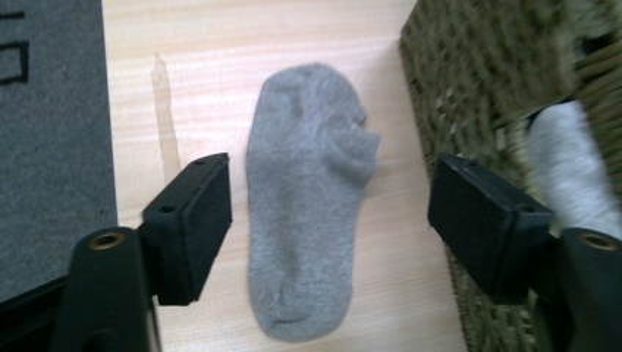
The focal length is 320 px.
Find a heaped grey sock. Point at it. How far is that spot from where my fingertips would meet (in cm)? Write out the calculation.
Where the fingertips would meet: pixel (339, 181), depth ≈ 11.2 cm
Heaped grey sock: pixel (311, 147), depth ≈ 16.7 cm
Ahead = object depth − fingertip depth = 16.7 − 11.2 = 5.5 cm
Right of the fingertips ≈ -1.0 cm
Down from the fingertips ≈ -1.7 cm
Straight-line distance = √(ahead² + right² + down²) = √(5.5² + (-1.0)² + (-1.7)²) = 5.8 cm
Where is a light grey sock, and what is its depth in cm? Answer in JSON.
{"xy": [564, 156], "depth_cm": 14.8}
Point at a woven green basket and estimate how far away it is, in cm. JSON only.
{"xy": [495, 60], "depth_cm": 12.6}
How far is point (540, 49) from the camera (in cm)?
10.4
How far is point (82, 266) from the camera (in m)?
0.061
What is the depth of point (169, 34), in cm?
20.0
